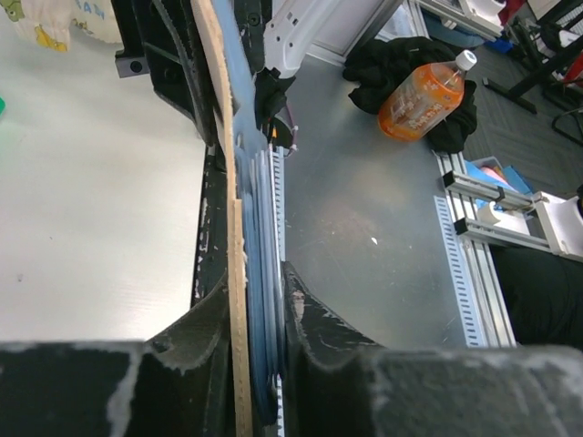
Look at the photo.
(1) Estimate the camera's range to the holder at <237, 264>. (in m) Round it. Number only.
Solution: 0.10
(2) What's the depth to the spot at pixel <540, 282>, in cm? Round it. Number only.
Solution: 79
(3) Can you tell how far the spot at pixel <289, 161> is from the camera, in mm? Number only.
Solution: 668
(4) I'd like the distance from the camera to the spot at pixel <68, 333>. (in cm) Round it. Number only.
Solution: 41
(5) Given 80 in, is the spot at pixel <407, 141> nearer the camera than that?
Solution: yes
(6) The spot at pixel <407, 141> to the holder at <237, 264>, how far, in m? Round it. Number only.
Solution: 0.81
